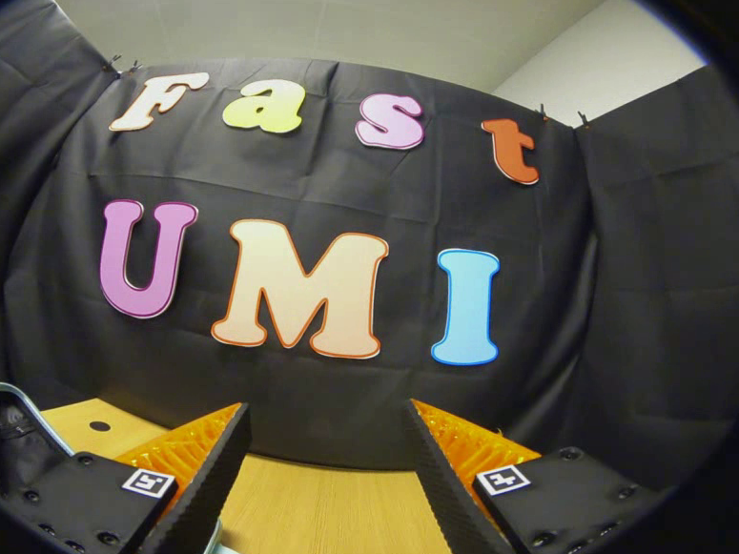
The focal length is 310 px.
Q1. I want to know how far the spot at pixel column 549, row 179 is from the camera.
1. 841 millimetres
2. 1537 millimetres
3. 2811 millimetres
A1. 1. 841 millimetres

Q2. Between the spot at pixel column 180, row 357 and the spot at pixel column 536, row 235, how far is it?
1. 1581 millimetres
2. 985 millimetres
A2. 2. 985 millimetres

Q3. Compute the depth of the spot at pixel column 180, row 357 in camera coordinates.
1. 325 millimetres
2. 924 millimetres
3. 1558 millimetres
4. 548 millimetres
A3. 4. 548 millimetres

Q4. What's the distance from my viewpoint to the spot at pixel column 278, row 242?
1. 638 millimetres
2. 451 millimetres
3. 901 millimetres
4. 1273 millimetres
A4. 1. 638 millimetres

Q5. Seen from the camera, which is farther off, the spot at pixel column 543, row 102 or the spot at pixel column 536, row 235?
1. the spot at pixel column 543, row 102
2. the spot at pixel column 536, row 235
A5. 1. the spot at pixel column 543, row 102

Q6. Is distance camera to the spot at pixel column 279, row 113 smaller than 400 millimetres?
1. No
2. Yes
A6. 1. No

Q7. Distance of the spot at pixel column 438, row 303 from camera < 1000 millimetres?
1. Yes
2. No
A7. 1. Yes

